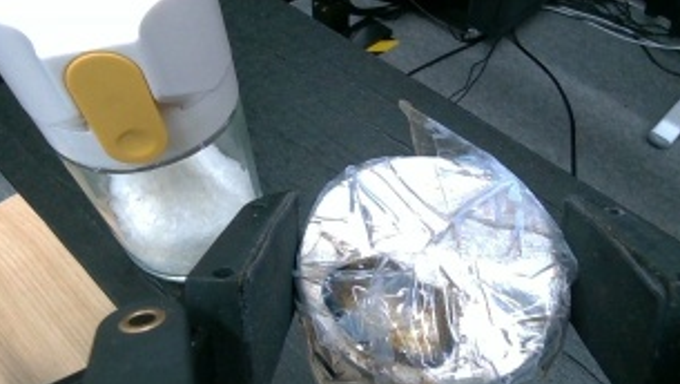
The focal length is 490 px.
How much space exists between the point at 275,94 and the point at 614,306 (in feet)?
0.777

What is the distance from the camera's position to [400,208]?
8.7cm

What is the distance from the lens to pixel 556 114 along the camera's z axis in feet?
4.814

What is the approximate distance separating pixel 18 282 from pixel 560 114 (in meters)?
1.444

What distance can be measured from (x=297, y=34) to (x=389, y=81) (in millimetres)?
72

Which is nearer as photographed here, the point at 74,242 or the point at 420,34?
the point at 74,242

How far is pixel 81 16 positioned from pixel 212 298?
0.076m

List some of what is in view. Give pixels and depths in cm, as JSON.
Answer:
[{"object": "foil-capped jar", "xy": [431, 271], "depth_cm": 7.9}]

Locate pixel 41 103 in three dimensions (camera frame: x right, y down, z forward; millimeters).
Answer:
(-74, -22, 128)

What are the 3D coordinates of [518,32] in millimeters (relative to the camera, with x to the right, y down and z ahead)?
(640, -571, 1679)

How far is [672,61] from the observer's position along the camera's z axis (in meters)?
1.564

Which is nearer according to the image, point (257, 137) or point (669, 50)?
point (257, 137)

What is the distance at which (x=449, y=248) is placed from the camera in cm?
8.2

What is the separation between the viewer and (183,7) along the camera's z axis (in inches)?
4.81

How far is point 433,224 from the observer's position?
8.5 cm

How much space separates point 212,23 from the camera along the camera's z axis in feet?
0.446

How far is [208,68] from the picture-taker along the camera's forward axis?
0.454ft

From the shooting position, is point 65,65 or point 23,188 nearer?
point 65,65
